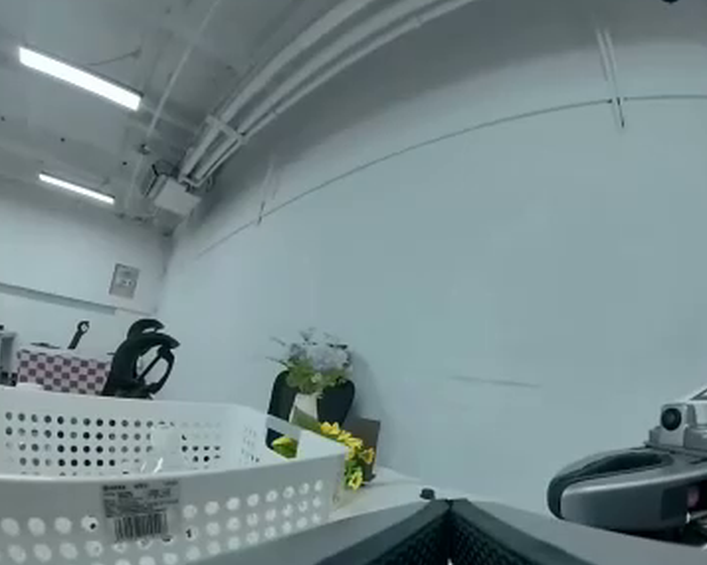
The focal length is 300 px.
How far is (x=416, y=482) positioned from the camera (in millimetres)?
663

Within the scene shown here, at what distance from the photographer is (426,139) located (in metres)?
1.460

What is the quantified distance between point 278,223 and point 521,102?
1.784 m

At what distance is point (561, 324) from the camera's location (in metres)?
0.732

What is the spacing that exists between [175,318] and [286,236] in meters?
3.012

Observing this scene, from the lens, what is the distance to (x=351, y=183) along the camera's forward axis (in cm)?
179.6

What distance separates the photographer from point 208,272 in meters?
3.381

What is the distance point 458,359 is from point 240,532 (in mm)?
898

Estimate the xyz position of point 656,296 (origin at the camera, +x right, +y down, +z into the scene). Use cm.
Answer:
(80.6, -1.0, 55.3)

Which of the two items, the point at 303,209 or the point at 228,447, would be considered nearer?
the point at 228,447

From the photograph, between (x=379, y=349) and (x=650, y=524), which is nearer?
(x=650, y=524)

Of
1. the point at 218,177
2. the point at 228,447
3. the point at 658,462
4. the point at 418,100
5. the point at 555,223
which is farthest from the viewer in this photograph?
the point at 218,177

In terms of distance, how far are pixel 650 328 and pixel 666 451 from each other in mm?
712

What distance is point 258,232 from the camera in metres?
2.598

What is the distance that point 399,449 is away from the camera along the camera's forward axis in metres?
1.012

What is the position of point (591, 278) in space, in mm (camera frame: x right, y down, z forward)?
(686, -45, 710)

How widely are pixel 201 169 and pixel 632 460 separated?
3.892 m

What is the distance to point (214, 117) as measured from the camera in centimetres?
242.3

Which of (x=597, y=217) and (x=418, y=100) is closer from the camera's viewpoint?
(x=597, y=217)

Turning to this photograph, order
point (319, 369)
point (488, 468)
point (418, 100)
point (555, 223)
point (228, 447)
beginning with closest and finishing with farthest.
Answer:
1. point (228, 447)
2. point (319, 369)
3. point (488, 468)
4. point (555, 223)
5. point (418, 100)

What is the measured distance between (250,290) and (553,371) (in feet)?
7.135

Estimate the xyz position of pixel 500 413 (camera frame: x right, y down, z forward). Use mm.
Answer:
(439, 397, 777)

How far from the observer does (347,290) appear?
59.34 inches
